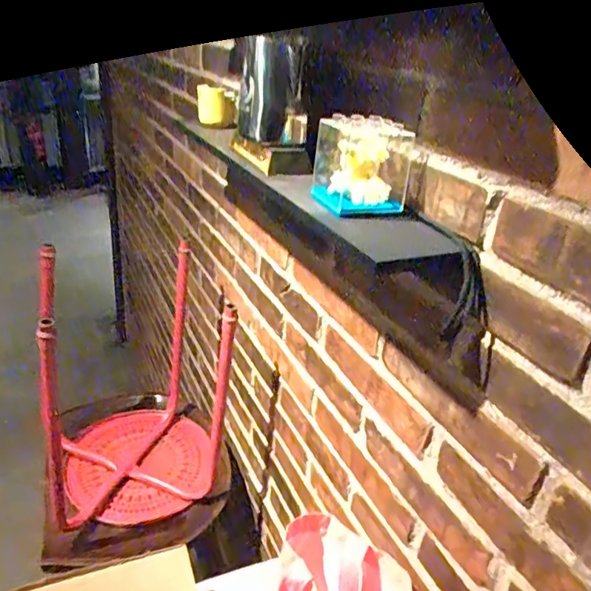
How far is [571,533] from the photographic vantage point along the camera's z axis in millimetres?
398

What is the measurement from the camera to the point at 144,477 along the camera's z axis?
1.002 m

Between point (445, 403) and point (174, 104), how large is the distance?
1.974 ft

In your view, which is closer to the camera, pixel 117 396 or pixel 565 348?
pixel 565 348

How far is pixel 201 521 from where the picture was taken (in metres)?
0.957

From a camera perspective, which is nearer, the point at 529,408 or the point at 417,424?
the point at 529,408

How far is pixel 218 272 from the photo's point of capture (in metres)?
1.125

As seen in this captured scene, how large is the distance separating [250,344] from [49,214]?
51.3cm

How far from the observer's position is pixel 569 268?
1.239ft

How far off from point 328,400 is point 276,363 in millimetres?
155

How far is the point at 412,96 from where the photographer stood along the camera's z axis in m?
0.493

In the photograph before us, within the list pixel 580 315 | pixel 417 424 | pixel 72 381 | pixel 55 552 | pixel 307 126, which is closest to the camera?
pixel 580 315

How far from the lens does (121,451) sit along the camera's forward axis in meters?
1.132

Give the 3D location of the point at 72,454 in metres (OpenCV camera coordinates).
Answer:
(-0.423, 0.301, 0.997)

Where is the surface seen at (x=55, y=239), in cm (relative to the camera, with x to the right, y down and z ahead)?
(-30.5, -7.1, 67.0)

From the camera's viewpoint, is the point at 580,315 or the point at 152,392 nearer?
the point at 580,315

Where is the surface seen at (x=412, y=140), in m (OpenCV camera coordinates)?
(0.113, -0.150, 0.509)

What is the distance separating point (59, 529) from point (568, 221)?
3.058ft

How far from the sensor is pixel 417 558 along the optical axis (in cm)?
59.4

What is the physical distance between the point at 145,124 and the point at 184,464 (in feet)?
2.108

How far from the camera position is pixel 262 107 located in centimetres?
63.8

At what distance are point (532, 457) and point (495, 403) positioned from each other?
0.168 ft

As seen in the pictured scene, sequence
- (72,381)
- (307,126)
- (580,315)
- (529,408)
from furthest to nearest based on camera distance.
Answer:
(72,381) → (307,126) → (529,408) → (580,315)
